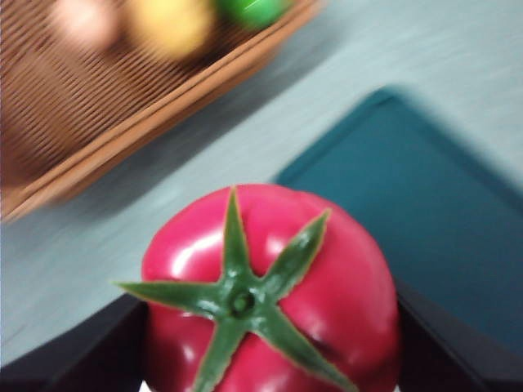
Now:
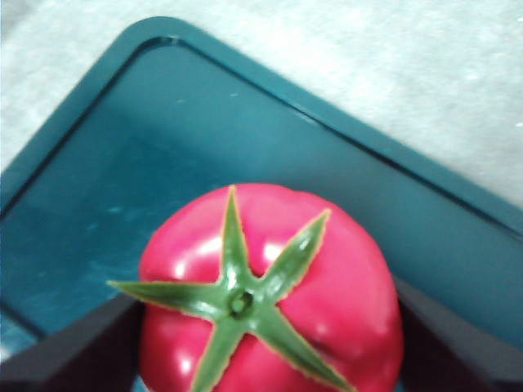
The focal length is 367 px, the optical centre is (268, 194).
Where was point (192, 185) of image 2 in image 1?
[400, 175]
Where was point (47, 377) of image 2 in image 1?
on the gripper
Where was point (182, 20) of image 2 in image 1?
[401, 88]
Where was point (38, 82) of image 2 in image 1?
[315, 104]
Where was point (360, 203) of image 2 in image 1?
[494, 204]
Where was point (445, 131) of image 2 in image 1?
out of view
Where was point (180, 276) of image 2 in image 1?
moved
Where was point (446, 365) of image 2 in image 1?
on the gripper
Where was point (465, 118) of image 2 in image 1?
out of view
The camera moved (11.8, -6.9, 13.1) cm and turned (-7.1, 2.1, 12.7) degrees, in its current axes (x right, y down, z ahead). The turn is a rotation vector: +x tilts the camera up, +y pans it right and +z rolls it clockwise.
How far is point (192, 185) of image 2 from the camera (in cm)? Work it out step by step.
Same point in image 1: (400, 175)
Lens distortion: small
Without the rotation = (400, 175) rotated by (7.1, -2.1, -12.7) degrees = (375, 102)
Parallax in x = 375 - 192 = 183 px
Pixels from centre = 375 - 268 = 107 px
Depth = (focal length * move right - pixels from centre * move ahead) / parallax = (367 * 11.8 - 107 * 13.1) / 183 = (4330.6 - 1401.7) / 183 = 2928.9 / 183 = 16.0 cm
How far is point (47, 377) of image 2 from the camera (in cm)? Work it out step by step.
Same point in image 1: it moves with the camera, so can't triangulate
Estimated depth ≈ 6.8 cm
